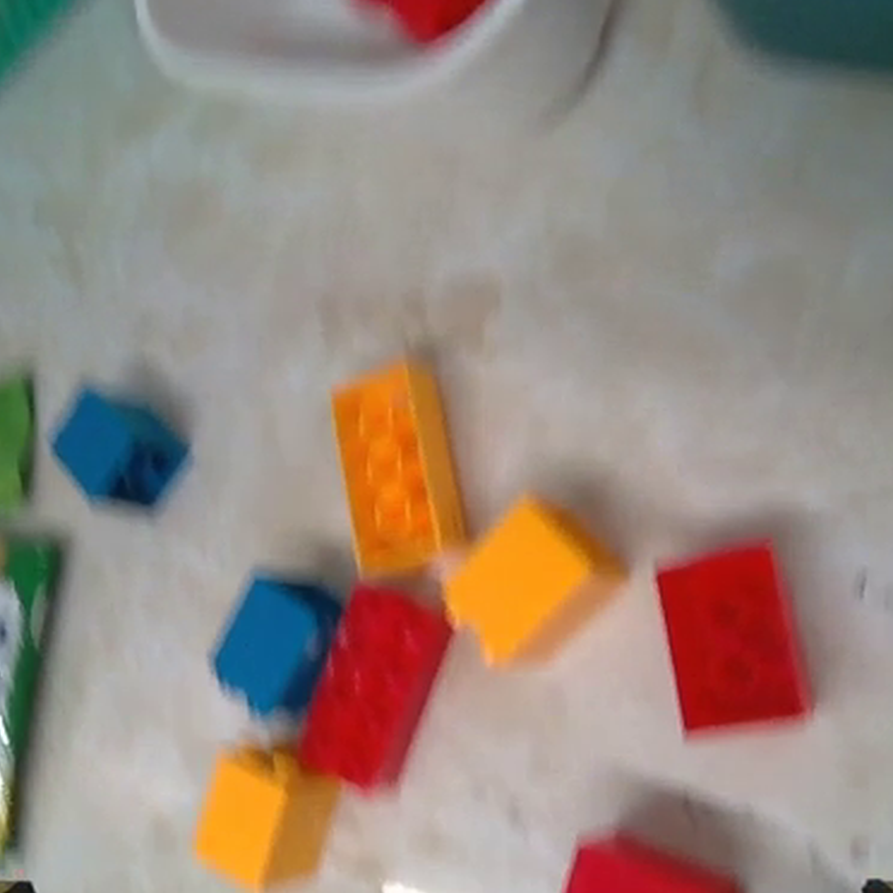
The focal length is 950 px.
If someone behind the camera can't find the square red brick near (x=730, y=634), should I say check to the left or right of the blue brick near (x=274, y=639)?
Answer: Right
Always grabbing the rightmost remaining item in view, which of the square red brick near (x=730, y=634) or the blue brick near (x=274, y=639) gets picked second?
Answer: The blue brick
